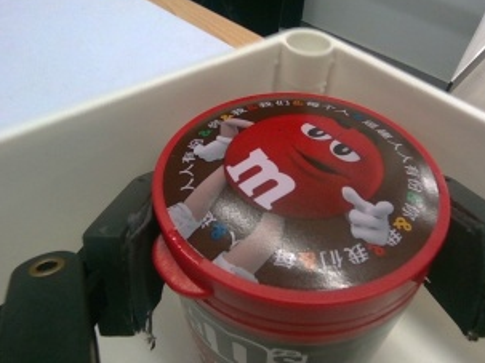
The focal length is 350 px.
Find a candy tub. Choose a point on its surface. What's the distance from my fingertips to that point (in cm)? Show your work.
Where the fingertips would meet: pixel (286, 191), depth ~ 11.2 cm
Candy tub: pixel (300, 211), depth ~ 5.8 cm
Forward = object depth - fingertip depth = 5.8 - 11.2 = -5.4 cm
Right of the fingertips ~ -0.2 cm
Down from the fingertips ~ 0.0 cm
Distance = sqrt(forward**2 + right**2 + down**2) = sqrt((-5.4)**2 + (-0.2)**2 + 0.0**2) = 5.4 cm
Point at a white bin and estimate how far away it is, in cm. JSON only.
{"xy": [23, 187], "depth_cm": 8.5}
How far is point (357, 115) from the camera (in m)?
0.081
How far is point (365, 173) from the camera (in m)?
0.065
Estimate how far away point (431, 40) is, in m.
1.345
